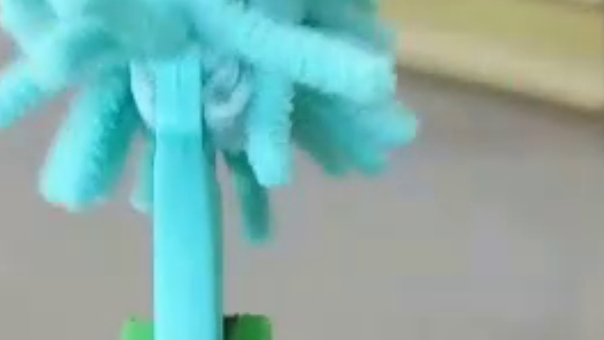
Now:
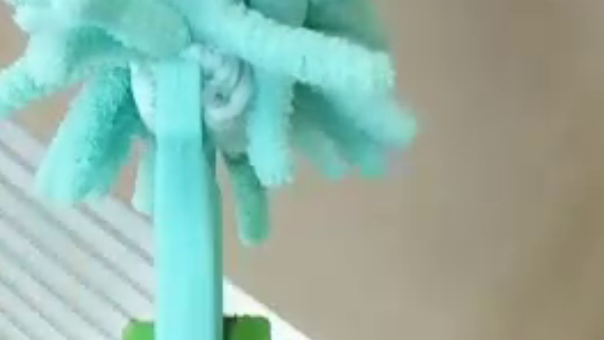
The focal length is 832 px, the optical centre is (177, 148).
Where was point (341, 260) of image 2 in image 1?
out of view
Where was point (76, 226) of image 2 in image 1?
out of view
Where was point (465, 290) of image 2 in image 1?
out of view
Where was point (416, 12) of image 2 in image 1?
out of view
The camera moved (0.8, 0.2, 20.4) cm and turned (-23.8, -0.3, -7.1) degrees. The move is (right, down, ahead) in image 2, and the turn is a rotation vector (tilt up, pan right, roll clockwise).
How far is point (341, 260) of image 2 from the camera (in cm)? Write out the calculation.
Match in image 1: out of view, so can't triangulate
Depth ≈ 46.7 cm
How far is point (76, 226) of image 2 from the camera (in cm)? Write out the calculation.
Match in image 1: out of view, so can't triangulate
Depth ≈ 72.5 cm
